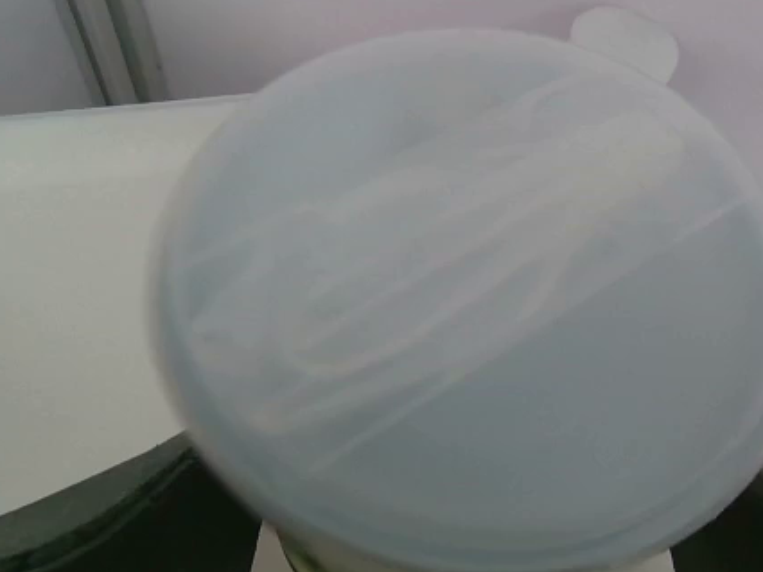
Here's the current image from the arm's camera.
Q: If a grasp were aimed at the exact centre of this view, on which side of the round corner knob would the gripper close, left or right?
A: Left.
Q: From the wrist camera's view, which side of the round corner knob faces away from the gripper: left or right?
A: Right.
